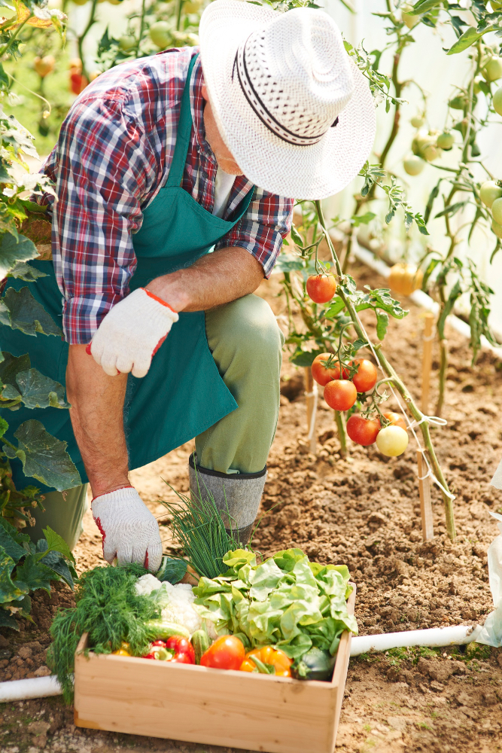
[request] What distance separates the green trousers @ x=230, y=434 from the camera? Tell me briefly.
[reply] It's roughly 1.91 m from the lens.
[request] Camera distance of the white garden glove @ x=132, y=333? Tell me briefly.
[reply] Somewhere near 1.73 m.
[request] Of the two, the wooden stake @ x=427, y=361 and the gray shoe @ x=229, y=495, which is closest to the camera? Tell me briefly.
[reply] The gray shoe is closest.
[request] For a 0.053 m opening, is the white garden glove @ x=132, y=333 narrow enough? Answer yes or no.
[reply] no
